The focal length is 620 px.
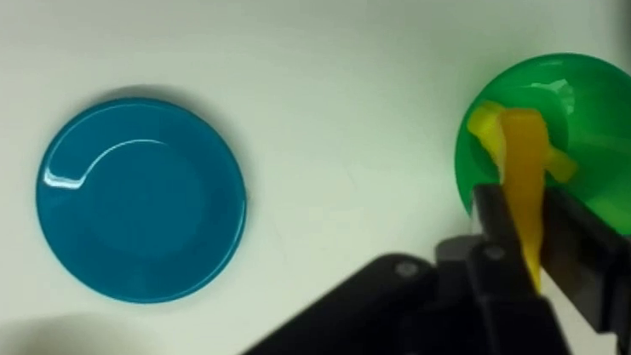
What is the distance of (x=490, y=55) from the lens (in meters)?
0.287

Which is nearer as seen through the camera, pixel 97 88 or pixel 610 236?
pixel 610 236

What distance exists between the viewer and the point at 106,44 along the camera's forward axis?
0.310m

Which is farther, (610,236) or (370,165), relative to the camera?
(370,165)

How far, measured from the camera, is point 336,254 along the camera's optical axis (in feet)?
1.024

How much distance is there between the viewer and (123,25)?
0.308 metres

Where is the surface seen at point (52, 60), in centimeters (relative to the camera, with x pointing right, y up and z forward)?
(-12.2, 5.6, 31.5)

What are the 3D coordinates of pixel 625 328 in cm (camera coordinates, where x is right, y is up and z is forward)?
(5.5, -2.7, 10.6)

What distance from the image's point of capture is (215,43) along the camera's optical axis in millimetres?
303

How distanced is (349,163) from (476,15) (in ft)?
0.306

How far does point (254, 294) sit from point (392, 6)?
0.513 feet

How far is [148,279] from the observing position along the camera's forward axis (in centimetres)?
31.8

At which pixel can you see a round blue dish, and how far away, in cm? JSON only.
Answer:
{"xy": [140, 200], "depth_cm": 31.4}

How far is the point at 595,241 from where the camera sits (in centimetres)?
12.6

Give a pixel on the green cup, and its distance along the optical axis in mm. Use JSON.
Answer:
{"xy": [609, 121], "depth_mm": 236}

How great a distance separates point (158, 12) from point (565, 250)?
0.757 feet

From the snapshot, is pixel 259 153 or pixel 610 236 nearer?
pixel 610 236

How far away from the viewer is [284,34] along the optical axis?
0.979 feet

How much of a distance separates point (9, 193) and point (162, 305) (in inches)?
3.55
